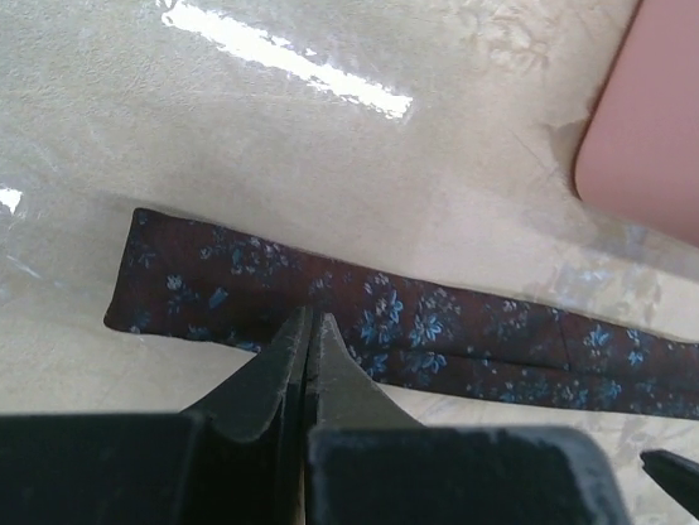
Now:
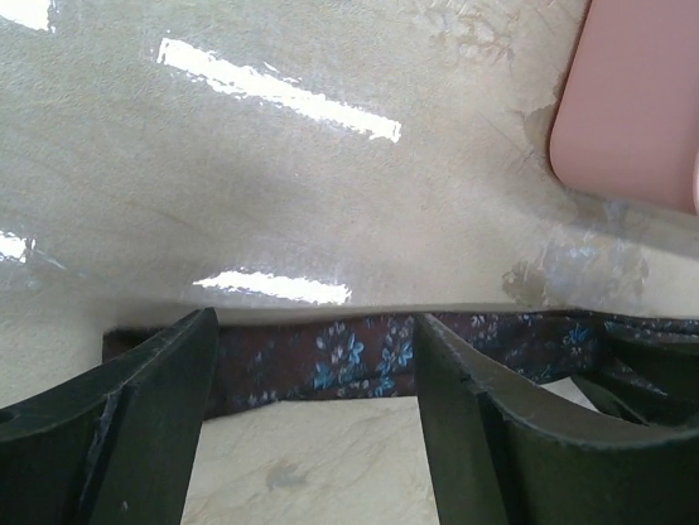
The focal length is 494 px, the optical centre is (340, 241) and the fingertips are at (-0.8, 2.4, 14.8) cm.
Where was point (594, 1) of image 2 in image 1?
[643, 8]
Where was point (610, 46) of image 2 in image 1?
[656, 62]
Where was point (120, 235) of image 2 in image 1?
[102, 243]
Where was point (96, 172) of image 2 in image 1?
[78, 172]
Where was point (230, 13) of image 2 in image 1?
[239, 0]
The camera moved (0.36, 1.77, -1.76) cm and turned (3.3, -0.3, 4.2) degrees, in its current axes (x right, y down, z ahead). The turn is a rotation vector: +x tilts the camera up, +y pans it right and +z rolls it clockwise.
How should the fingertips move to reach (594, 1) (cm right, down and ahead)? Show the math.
Same point in image 1: (643, 8)
Lens distortion: small
Without the rotation = (643, 8) rotated by (-3.3, 0.3, -4.2) degrees = (622, 20)
Disparity in x = 622 - 594 = 28 px
Pixels from centre = 622 - 340 = 282 px
Depth = (focal length × move right - pixels from centre × move ahead) / disparity = (494 × 0.36 - 282 × (-1.76)) / 28 = (177.84 - (-496.32)) / 28 = 674.16 / 28 = 24.1 cm
Right of the camera ≈ 12.6 cm
Down from the camera ≈ -11.9 cm
From the fingertips = (right, down, depth) - fingertips = (12.6, -11.9, 24.1) - (-0.8, 2.4, 14.8) = (13.4, -14.3, 9.3) cm
Would closing now pinch that exact spot? no
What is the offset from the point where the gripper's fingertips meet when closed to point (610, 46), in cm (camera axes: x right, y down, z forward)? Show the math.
Same point in image 1: (656, 62)
Lens distortion: small
Without the rotation = (656, 62) rotated by (-3.3, 0.3, -4.2) degrees = (641, 71)
Disparity in x = 641 - 610 = 31 px
Pixels from centre = 641 - 340 = 301 px
Depth = (focal length × move right - pixels from centre × move ahead) / disparity = (494 × 0.36 - 301 × (-1.76)) / 31 = (177.84 - (-529.76)) / 31 = 707.6 / 31 = 22.8 cm
Right of the camera ≈ 12.6 cm
Down from the camera ≈ -9.1 cm
From the fingertips = (right, down, depth) - fingertips = (12.6, -9.1, 22.8) - (-0.8, 2.4, 14.8) = (13.4, -11.5, 8.0) cm
Would closing now pinch that exact spot? no
